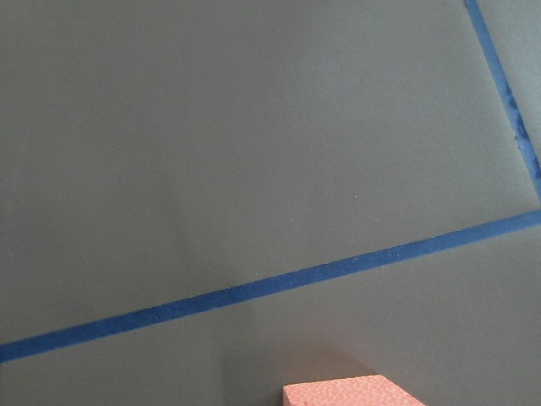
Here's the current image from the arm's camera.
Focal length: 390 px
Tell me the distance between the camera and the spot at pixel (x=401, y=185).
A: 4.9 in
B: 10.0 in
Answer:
B
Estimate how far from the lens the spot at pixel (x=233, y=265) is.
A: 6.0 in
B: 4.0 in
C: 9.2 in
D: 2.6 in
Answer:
C
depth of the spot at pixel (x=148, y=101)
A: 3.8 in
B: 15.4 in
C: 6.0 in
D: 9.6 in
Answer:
D
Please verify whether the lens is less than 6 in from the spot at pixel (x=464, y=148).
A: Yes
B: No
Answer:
B
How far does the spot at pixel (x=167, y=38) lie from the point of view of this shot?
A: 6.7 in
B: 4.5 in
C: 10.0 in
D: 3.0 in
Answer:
C
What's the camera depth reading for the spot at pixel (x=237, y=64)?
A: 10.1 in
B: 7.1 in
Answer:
A
